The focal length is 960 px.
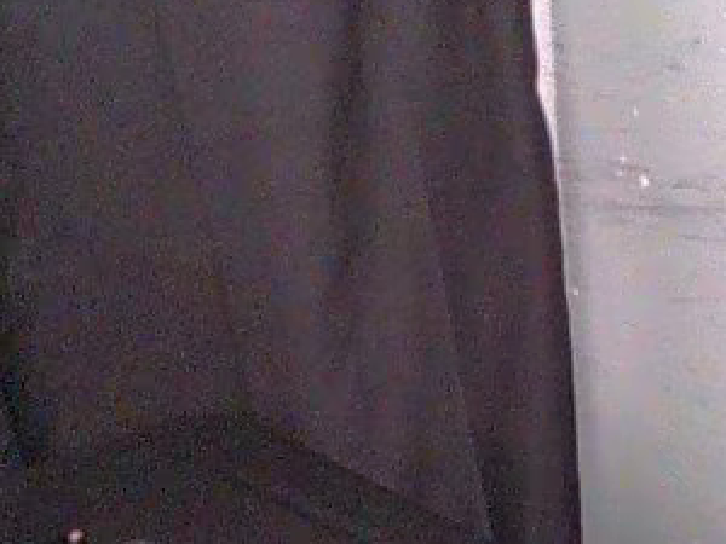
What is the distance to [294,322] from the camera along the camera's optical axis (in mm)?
895

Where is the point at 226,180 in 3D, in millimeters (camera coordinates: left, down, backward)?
(115, -79, -848)

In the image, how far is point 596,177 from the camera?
0.854 metres

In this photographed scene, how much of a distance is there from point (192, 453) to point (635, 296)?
409mm

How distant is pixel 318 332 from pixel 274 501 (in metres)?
0.230

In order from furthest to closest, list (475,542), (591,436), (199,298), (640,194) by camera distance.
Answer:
(591,436), (199,298), (640,194), (475,542)

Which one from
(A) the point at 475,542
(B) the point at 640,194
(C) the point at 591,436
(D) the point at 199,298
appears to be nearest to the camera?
(A) the point at 475,542

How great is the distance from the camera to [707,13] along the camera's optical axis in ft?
2.368

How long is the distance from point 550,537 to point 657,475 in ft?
0.456

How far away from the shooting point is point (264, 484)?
0.730m

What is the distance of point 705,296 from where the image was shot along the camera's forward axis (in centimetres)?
78.4

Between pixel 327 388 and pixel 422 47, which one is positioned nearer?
pixel 422 47

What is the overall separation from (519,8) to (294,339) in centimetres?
36.3

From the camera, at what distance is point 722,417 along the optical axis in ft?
2.617

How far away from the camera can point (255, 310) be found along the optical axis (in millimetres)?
887

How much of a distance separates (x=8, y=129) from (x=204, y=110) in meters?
0.150

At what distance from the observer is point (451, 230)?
89.4cm

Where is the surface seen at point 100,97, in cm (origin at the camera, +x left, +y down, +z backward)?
(20.5, -13.8, -79.6)

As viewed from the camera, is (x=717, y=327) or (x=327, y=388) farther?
(x=327, y=388)

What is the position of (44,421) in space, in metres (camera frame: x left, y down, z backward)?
(0.264, 0.127, -0.843)

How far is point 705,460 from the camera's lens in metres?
0.823

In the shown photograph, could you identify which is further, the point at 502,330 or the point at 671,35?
the point at 502,330

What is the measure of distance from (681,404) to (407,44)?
1.331ft
